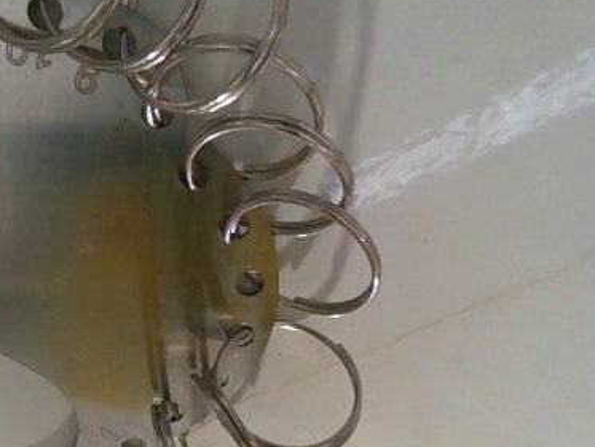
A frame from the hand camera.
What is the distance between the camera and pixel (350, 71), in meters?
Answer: 0.089 m
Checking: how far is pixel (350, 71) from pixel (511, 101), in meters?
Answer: 0.024 m
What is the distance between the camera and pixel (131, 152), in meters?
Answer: 0.085 m
